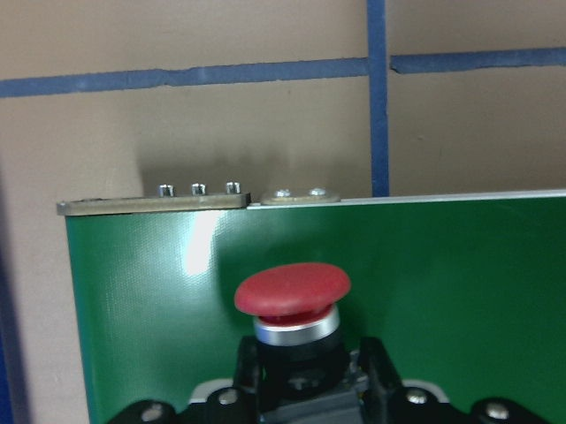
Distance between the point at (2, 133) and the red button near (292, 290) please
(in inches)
8.1 in
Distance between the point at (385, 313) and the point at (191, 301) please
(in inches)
3.3 in
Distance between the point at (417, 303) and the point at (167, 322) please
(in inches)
4.3 in
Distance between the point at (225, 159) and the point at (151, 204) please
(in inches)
3.0 in
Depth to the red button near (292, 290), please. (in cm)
14.4 cm
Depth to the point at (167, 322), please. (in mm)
178 mm
